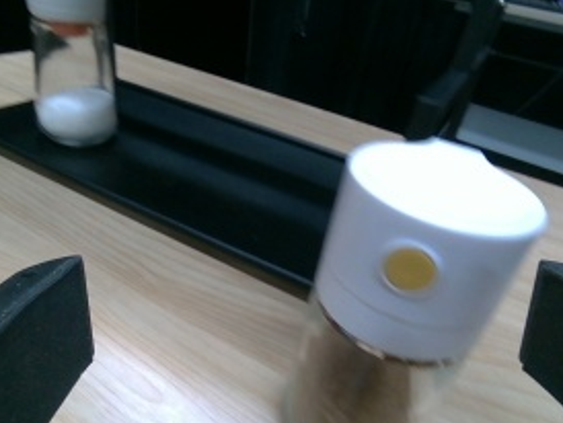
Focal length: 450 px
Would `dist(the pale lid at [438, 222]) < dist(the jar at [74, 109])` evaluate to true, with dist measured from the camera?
yes
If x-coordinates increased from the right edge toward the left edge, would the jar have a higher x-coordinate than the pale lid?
yes
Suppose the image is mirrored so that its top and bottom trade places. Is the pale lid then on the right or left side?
right
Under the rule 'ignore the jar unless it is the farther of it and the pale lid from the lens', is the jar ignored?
no
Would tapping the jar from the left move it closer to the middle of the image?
yes
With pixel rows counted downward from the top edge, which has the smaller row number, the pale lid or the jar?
the jar
